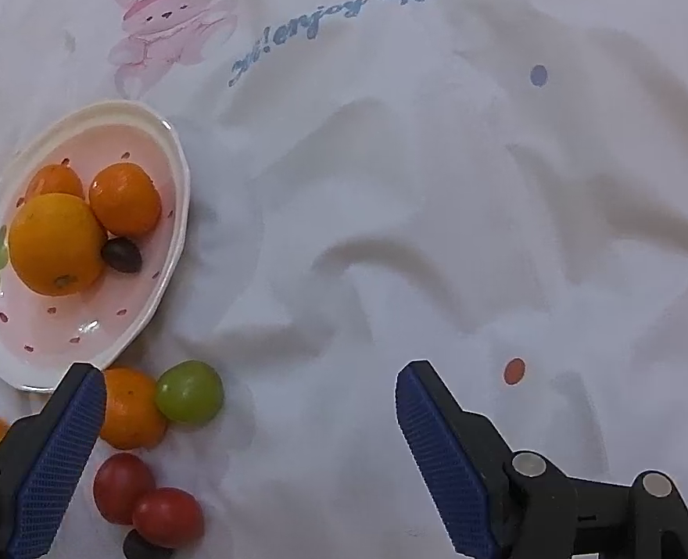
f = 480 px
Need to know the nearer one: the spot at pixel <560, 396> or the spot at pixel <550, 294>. spot at pixel <560, 396>
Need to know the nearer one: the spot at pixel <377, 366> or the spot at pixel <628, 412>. spot at pixel <628, 412>
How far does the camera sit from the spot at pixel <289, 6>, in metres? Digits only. 0.26
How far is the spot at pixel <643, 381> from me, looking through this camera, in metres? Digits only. 0.15
